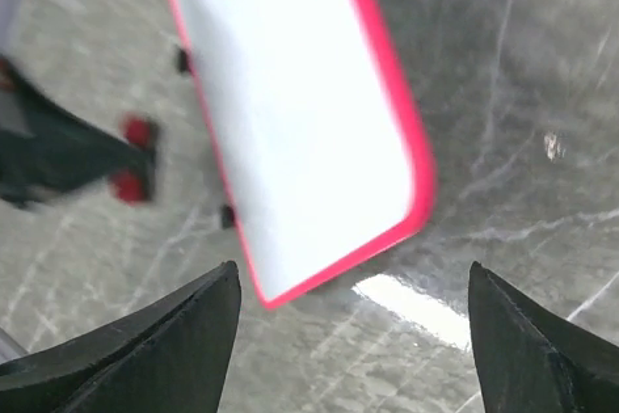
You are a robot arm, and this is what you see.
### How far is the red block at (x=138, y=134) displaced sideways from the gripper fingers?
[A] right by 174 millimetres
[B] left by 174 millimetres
B

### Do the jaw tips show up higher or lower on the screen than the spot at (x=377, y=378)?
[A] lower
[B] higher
B

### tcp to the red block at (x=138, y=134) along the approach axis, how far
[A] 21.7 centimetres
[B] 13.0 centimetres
A

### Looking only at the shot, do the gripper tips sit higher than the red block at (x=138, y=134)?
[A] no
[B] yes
A

